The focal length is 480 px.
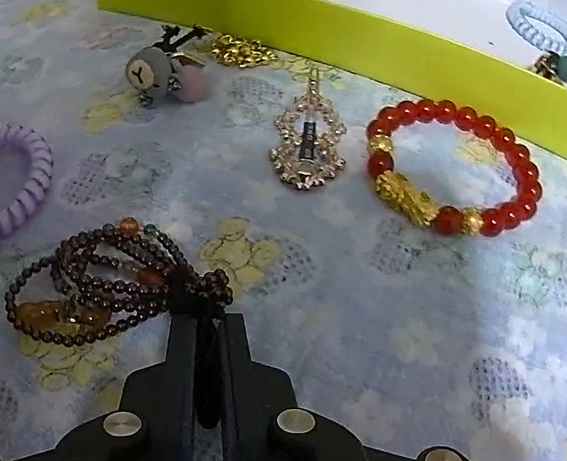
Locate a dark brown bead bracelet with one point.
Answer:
[97,289]

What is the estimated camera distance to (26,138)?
16.3 cm

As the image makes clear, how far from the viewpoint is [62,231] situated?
0.146m

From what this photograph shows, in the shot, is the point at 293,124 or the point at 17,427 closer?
the point at 17,427

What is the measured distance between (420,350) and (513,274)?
0.153ft

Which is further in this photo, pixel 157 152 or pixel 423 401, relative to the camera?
pixel 157 152

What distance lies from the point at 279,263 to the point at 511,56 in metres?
0.182

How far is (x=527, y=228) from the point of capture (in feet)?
0.531

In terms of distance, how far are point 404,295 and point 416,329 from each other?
1.1 centimetres

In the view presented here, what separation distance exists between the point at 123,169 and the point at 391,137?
3.97 inches

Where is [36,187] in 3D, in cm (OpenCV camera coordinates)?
(-8.6, -1.5, 15.0)

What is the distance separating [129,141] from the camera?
0.560 ft

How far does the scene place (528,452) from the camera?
115mm

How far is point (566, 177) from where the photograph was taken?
18.0 cm

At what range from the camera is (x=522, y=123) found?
0.605ft

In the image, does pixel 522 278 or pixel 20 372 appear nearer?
pixel 20 372

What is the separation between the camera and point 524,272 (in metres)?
0.150

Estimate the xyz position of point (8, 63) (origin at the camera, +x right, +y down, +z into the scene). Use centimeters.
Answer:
(-13.7, -8.5, 20.1)
